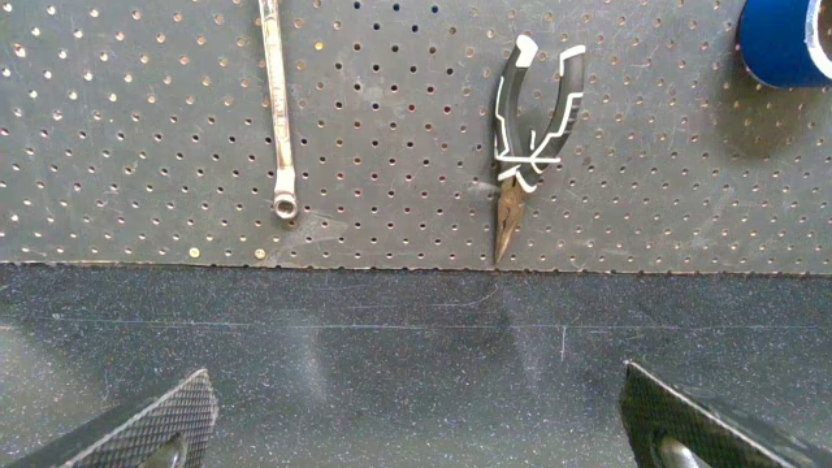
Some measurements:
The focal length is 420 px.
Query: How far are the fingers' ends from the tape roll located at column 787, row 39?
A) 9 inches
B) 7 inches
C) 13 inches
D) 5 inches
Result: C)
Query: To aim the TCP right at the pliers located at column 511, row 99, is that up or down in the image?
A) down
B) up
Result: B)
Query: Does reaching the pliers located at column 511, row 99 mean moving the hand left or right?
A) left
B) right
Result: B)
Query: How far must the jaws travel forward to reach the level of the pliers located at column 511, row 99?
A) 32 inches
B) 9 inches
C) 22 inches
D) 14 inches
Result: B)
